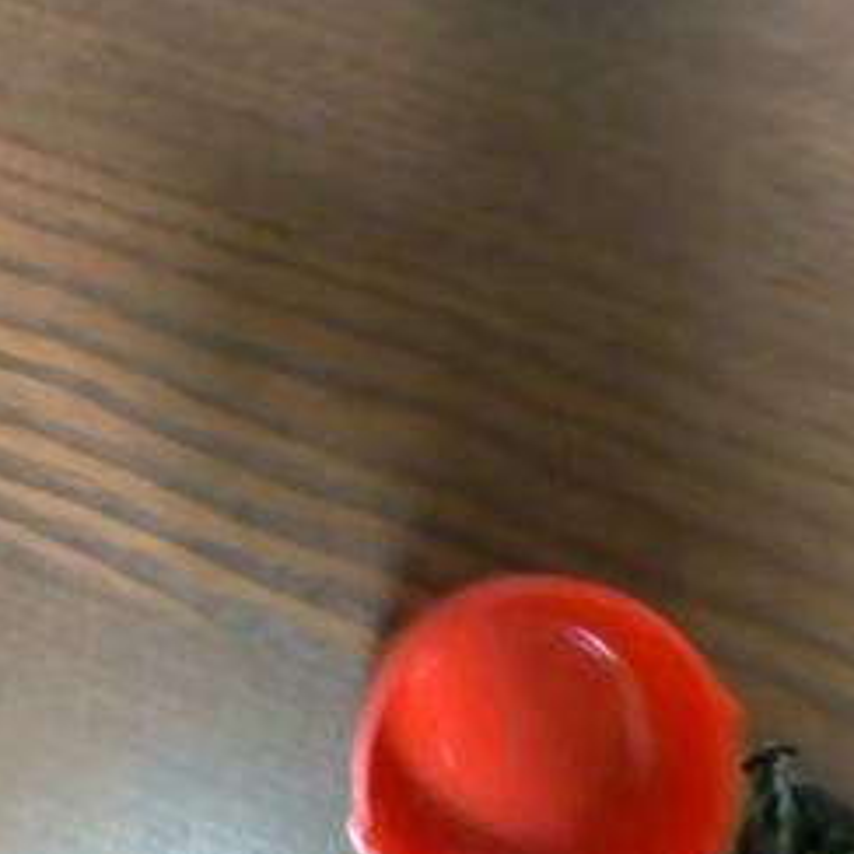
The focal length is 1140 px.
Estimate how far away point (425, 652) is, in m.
0.20
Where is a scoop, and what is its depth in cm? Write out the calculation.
Location: (547, 726)
Edges: (356, 790), (722, 847)
Apparent size = √((722 − 356)² + (847 − 790)²) = 370 px
Actual size ≈ 6.4 cm
Distance from the camera = focal length × actual size ÷ apparent size = 1140 × 6.4 ÷ 370 = 19.7 cm
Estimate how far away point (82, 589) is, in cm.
22.5
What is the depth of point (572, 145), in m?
0.24
